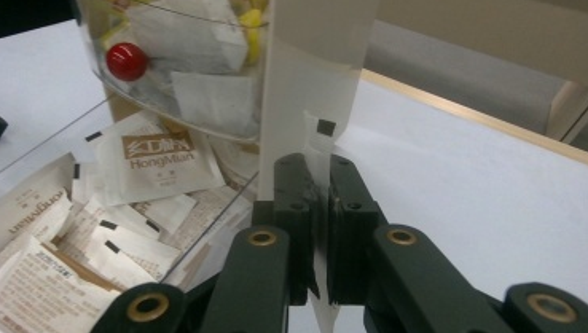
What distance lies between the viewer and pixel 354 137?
354 millimetres

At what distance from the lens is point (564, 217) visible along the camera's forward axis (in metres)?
0.309

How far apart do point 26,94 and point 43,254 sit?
0.275m

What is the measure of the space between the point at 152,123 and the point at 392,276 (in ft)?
0.680

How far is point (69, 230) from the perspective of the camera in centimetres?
18.0

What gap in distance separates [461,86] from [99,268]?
1.846 m

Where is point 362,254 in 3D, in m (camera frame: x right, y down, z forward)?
(0.015, 0.020, 0.079)

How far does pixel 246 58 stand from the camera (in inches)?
5.51

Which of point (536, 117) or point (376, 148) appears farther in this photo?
point (536, 117)

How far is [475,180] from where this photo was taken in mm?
329

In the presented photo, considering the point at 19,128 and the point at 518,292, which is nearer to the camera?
the point at 518,292

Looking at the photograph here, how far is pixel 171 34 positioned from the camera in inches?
5.64

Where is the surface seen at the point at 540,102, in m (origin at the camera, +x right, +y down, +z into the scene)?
(1.177, -0.305, 1.688)

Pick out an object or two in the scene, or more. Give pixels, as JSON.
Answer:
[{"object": "thin white packet", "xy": [317, 148]}]

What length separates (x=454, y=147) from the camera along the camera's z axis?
36.3 centimetres

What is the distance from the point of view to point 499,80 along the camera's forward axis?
5.908ft

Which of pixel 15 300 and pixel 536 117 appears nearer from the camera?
pixel 15 300

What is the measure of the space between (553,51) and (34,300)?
5.225 ft
